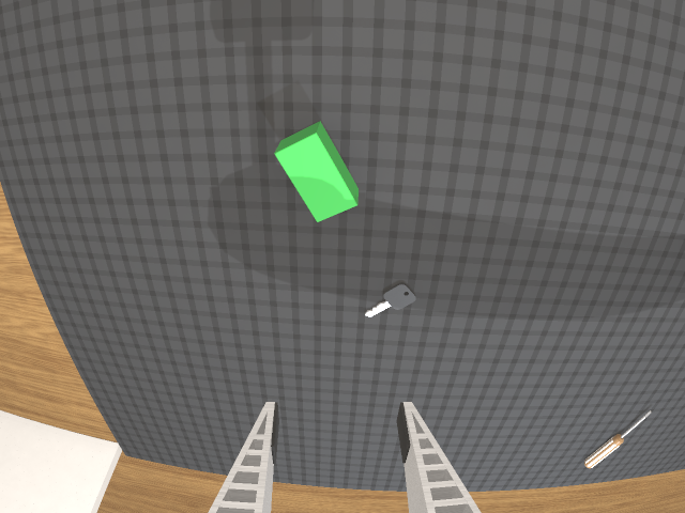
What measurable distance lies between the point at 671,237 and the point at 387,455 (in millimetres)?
386

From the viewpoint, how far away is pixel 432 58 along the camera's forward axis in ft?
0.836

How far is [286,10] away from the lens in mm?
243

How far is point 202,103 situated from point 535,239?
25.9 cm

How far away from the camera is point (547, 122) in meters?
0.271

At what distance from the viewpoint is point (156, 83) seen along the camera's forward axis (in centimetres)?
27.1

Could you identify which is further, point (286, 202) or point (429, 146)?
point (286, 202)

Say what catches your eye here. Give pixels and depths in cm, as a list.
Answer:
- screwdriver [609,446]: 46.9 cm
- block [318,172]: 27.7 cm
- key [394,298]: 35.9 cm

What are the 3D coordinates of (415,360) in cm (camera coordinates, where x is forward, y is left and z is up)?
(40.3, -6.8, -9.5)

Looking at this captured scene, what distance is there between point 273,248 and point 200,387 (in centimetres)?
20.5

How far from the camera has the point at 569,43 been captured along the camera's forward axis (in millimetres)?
240

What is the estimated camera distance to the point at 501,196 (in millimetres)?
305

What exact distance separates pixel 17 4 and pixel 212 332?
12.85 inches

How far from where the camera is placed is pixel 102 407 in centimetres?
49.8

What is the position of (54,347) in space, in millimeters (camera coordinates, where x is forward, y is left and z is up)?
(1402, 1056, -339)

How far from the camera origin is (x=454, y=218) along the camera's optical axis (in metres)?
0.318

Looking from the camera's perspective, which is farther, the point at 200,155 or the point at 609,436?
the point at 609,436

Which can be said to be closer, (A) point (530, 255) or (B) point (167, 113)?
(B) point (167, 113)
